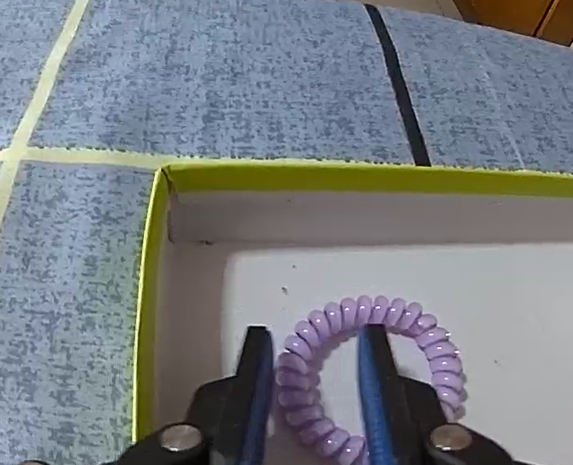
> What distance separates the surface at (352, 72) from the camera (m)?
Roughly 0.217m
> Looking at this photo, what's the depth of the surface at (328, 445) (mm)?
Roughly 120mm
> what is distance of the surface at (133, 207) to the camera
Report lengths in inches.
Roughly 6.3in
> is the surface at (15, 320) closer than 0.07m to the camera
No
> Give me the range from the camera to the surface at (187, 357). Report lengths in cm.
Roughly 13.2cm
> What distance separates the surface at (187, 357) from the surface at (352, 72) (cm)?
Roughly 14.7cm
